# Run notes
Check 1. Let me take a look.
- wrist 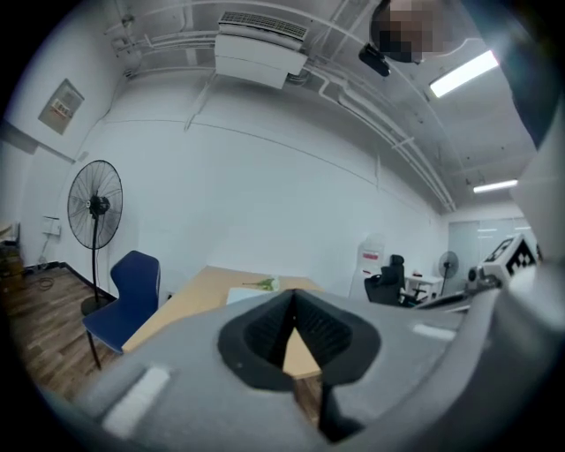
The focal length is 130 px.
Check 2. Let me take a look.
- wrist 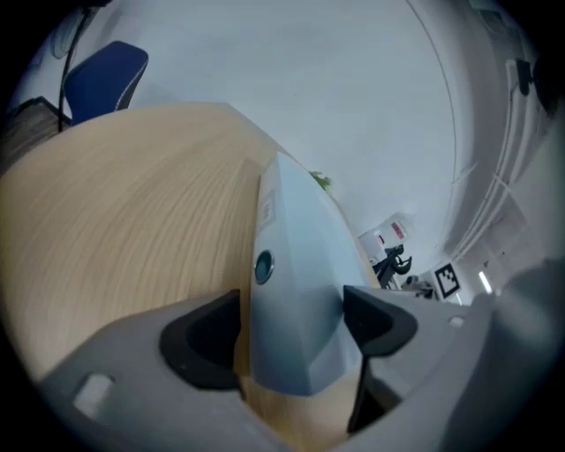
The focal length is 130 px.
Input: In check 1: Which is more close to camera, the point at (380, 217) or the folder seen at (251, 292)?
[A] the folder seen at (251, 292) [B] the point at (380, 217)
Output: [A] the folder seen at (251, 292)
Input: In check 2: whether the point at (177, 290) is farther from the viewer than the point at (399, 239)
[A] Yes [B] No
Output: [B] No
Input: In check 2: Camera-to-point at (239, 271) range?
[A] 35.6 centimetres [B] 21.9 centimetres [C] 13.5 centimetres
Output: [C] 13.5 centimetres
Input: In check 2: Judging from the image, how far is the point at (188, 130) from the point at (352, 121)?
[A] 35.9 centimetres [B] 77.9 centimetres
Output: [B] 77.9 centimetres
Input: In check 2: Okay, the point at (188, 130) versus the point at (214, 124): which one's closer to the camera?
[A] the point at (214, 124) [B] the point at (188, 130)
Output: [B] the point at (188, 130)
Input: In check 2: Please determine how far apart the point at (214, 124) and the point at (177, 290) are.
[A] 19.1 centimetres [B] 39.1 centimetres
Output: [B] 39.1 centimetres
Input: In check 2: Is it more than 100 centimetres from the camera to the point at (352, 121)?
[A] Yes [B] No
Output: [B] No
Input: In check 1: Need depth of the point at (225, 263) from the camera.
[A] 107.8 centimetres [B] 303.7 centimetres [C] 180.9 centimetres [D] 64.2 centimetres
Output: [A] 107.8 centimetres
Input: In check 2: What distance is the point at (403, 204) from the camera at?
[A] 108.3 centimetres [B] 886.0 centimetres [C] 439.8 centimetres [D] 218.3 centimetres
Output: [A] 108.3 centimetres
